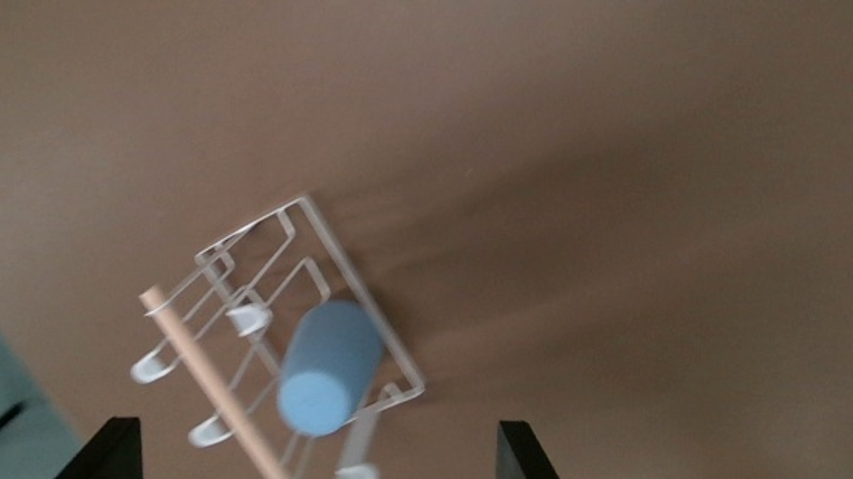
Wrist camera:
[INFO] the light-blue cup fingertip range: 31.7 centimeters.
